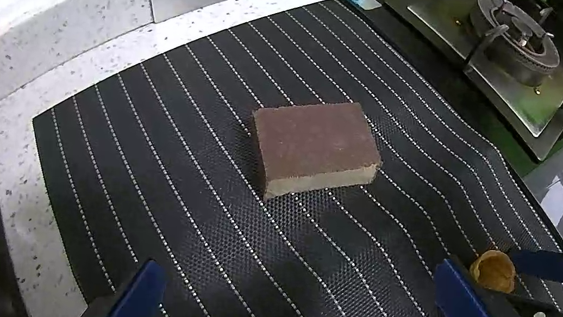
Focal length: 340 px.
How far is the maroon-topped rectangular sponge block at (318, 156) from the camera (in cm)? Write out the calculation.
True size: about 5.2 cm
Opposite edges: (311, 104), (323, 188)
Apparent size = sqrt((323 - 311)^2 + (188 - 104)^2) = 85 px
Distance = focal length * true size / apparent size = 340 * 5.2 / 85 = 20.8 cm
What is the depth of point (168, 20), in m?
0.263
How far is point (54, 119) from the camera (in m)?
0.199
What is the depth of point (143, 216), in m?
0.181
